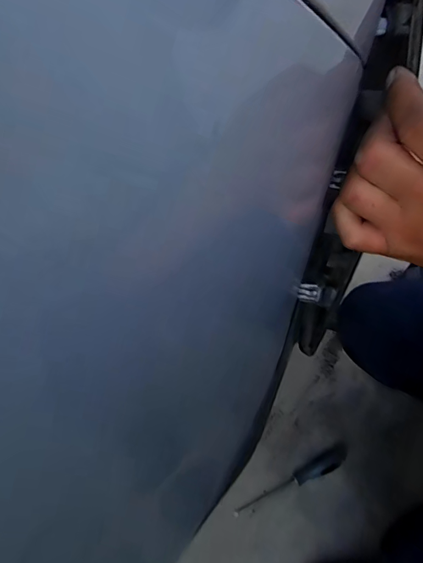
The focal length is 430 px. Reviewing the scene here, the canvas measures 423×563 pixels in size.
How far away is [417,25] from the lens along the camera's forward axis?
0.23m

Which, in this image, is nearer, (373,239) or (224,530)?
(373,239)

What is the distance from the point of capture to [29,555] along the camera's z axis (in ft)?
1.23

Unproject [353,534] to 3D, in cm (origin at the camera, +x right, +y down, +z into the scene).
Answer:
(22.5, 40.1, 67.2)

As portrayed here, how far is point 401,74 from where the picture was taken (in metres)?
0.23

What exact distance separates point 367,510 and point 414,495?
0.10m

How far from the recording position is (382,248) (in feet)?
0.85

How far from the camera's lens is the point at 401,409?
83.3 cm

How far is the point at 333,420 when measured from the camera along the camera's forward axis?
0.81 m

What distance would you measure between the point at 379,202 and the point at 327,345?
0.70 metres

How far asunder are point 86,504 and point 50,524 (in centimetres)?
8.0

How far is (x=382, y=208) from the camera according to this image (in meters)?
0.24

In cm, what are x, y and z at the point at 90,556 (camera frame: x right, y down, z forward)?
(-12.8, 29.3, 45.3)

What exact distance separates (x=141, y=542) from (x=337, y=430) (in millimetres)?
426

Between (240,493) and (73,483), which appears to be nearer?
(73,483)

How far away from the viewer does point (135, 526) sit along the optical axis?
0.54 m

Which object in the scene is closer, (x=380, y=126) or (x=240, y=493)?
(x=380, y=126)

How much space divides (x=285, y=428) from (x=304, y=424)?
0.123 ft

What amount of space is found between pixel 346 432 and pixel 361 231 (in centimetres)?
65.4

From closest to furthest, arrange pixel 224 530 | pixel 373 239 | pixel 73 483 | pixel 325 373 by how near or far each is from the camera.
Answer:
pixel 373 239
pixel 73 483
pixel 224 530
pixel 325 373

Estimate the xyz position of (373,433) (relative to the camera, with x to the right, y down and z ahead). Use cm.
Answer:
(30.7, 28.8, 80.4)

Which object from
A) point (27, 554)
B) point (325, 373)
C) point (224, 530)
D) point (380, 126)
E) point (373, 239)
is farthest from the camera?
point (325, 373)

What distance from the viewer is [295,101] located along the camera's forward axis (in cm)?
66.0
